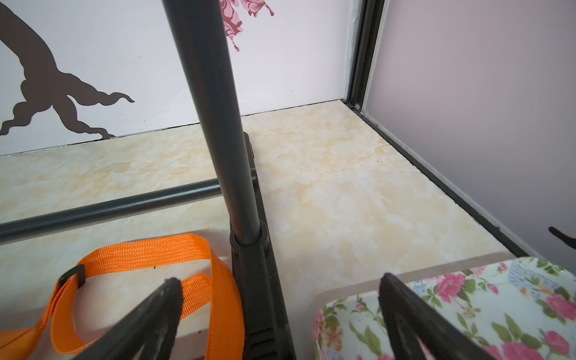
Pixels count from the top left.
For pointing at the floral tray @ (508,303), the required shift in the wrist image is down.
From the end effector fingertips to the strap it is 7.0 inches.
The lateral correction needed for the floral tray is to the right.
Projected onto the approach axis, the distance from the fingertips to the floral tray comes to 1.6 inches.
